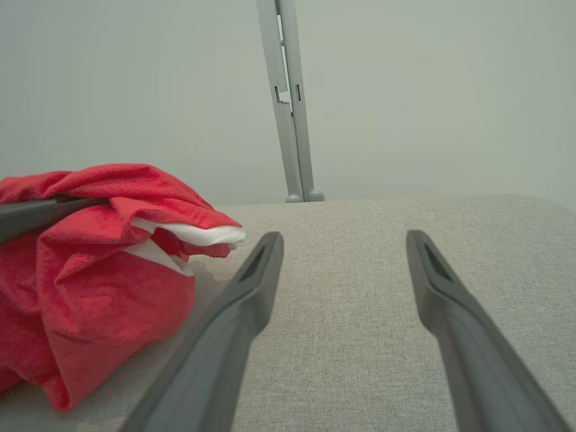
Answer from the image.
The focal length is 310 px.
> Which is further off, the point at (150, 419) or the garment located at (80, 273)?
The garment located at (80, 273).
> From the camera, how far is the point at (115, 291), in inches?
8in.
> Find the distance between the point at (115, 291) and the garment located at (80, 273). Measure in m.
0.02m.
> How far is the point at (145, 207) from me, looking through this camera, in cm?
19cm.
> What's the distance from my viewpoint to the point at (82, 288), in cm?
18cm.
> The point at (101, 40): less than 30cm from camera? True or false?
False.
